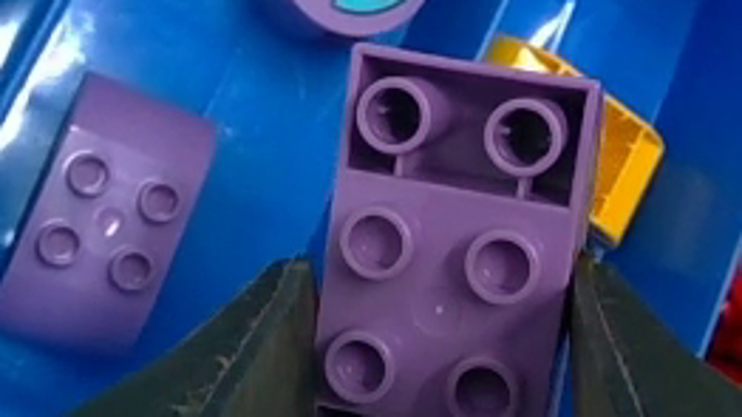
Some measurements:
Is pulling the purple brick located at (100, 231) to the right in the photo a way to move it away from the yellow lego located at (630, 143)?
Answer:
no
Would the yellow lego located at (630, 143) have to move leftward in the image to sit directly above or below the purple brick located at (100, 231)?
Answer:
yes
